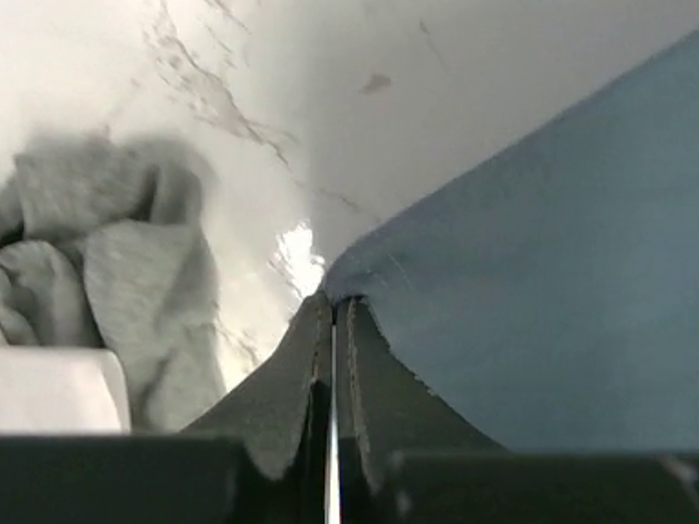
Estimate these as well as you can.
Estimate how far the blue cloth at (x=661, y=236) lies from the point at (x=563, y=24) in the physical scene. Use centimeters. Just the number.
8.8
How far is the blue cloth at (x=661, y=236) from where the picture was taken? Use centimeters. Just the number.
26.9
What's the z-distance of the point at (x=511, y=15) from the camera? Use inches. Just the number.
10.4
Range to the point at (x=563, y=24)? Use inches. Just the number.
10.4
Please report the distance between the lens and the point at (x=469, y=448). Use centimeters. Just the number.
7.7
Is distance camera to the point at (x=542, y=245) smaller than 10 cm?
No
